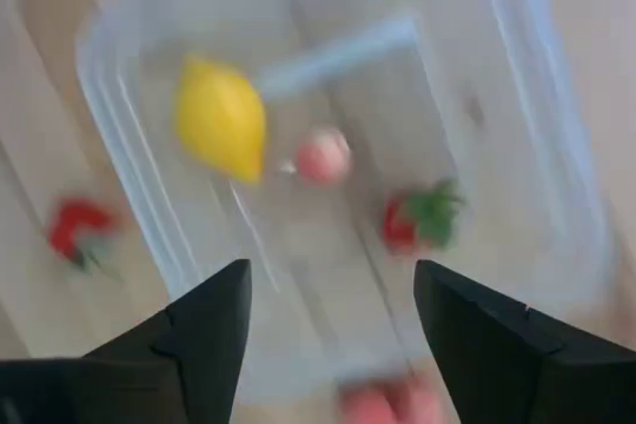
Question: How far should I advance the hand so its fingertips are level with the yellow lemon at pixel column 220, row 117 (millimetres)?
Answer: 115 mm

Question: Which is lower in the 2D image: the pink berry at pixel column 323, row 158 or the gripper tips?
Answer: the gripper tips

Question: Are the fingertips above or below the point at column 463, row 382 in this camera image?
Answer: above

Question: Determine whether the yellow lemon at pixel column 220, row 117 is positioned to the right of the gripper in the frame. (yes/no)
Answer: no

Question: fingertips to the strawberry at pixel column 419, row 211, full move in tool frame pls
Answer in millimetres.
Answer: right by 53 mm, down by 21 mm and forward by 110 mm

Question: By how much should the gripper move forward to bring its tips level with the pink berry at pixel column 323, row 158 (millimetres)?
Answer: 118 mm

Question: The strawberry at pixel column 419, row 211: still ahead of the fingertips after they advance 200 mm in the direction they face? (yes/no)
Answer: no

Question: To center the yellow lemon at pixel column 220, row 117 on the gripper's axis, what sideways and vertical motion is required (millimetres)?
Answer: left by 57 mm and up by 31 mm

